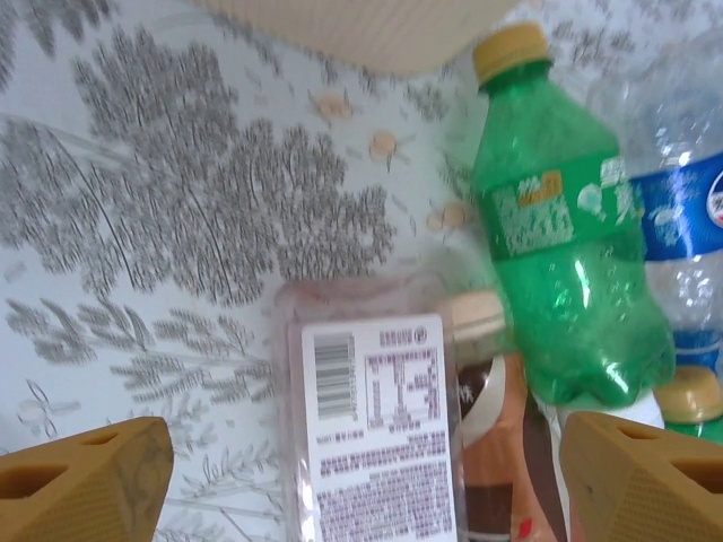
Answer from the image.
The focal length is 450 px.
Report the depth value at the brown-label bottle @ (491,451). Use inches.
6.6 inches
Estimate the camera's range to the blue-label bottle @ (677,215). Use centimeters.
19.2 centimeters
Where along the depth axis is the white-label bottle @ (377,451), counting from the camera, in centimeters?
15.7 centimeters
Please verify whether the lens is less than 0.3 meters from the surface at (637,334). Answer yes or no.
yes
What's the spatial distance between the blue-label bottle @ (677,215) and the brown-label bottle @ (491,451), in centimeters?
13.0 centimeters
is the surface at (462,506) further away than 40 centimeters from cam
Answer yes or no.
no
